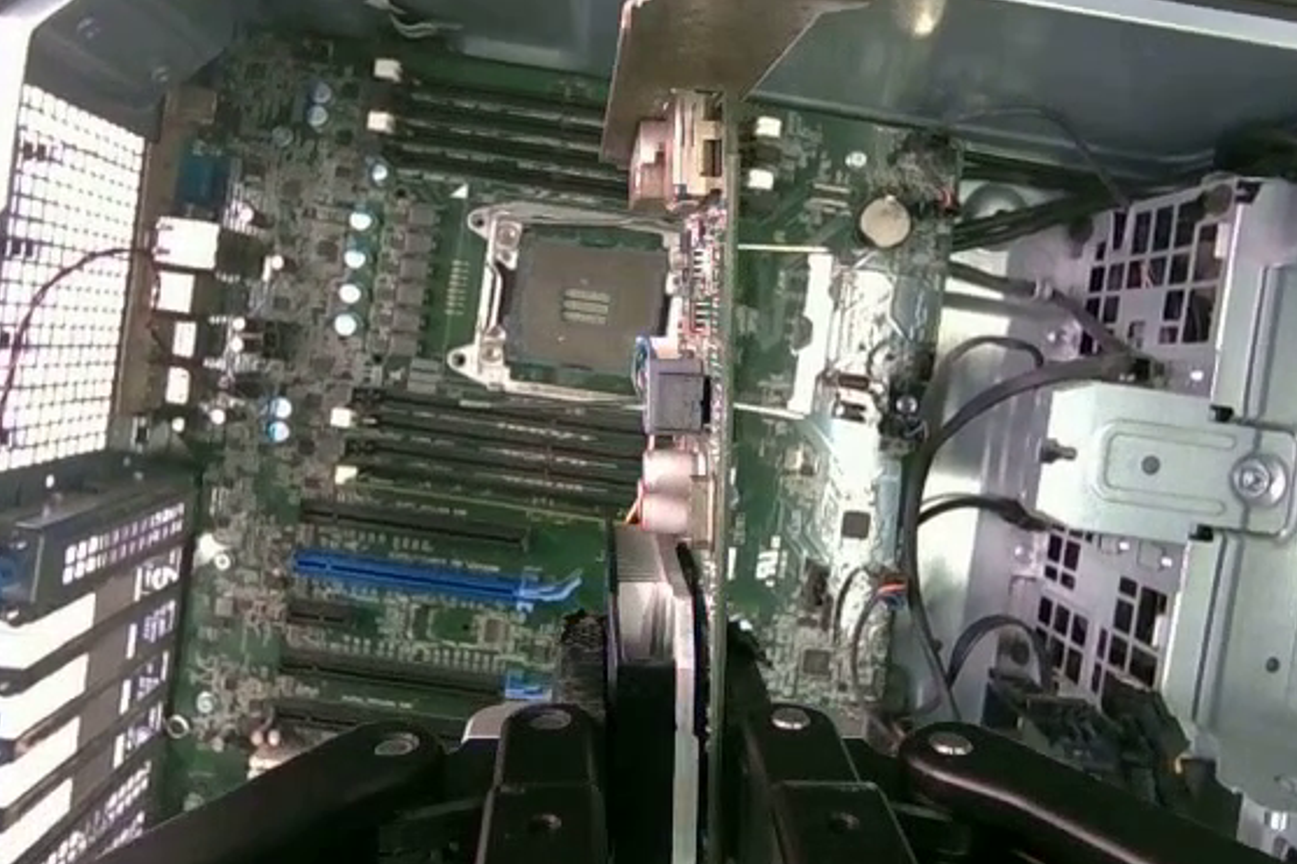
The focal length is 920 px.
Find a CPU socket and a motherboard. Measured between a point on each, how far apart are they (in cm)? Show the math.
CPU socket: pixel (578, 280), depth ≈ 36.5 cm
Motherboard: pixel (413, 408), depth ≈ 36.5 cm
Offset across the image ≈ 8.3 cm
Depth offset = 36.5 - 36.5 = 0.0 cm
Total distance = √(offset across the image² + depth offset²) = √(8.3² + 0.0²) = 8.3 cm
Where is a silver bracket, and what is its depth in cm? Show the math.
Pixel: (1142, 466)
Edge pixels: (1047, 451), (1296, 483)
Size in pixels = √((1296 - 1047)² + (483 - 451)²) = 251 px
True size ≈ 8.4 cm
Distance from the camera = focal length × true size / size in pixels = 920 × 8.4 / 251 = 30.8 cm
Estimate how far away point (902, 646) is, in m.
0.377
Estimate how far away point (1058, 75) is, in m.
0.283
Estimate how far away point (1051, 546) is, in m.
0.380
